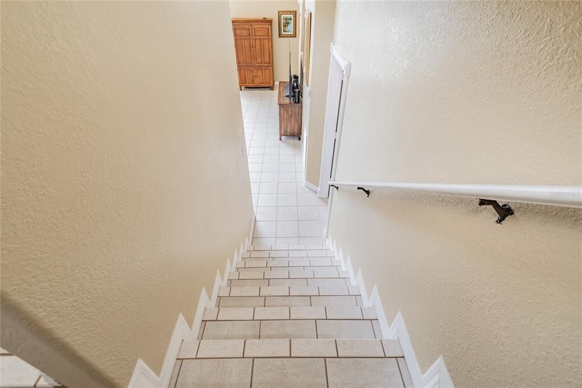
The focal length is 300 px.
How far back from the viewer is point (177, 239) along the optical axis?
146cm

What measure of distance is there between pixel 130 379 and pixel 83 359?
0.30m

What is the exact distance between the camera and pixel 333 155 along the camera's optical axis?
4.53 m

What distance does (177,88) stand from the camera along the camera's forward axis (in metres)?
1.44

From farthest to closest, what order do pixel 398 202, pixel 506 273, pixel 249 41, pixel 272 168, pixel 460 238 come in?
1. pixel 249 41
2. pixel 272 168
3. pixel 398 202
4. pixel 460 238
5. pixel 506 273

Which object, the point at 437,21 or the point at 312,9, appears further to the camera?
the point at 312,9

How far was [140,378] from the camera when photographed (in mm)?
1085

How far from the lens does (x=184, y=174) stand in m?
1.55

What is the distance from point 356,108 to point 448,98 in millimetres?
1383

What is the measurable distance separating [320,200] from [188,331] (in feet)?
11.9

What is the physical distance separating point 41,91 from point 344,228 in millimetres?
2611

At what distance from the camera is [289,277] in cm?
282

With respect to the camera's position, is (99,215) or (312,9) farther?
(312,9)

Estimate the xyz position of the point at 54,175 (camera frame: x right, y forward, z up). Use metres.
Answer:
(-0.54, 0.68, 0.04)

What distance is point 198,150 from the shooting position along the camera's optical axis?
1788 mm

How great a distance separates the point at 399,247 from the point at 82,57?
1450 millimetres

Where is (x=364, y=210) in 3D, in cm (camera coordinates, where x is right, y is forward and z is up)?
(54, 221, -12)

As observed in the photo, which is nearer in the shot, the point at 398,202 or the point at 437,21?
the point at 437,21

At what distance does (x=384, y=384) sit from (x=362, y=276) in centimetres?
93

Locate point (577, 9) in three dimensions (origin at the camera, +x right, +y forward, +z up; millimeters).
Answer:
(560, 580, 359)

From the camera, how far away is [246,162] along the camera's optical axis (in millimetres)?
3836

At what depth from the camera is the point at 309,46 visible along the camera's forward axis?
4.51 m

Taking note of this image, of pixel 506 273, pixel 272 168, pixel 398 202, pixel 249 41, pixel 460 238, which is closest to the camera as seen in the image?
pixel 506 273
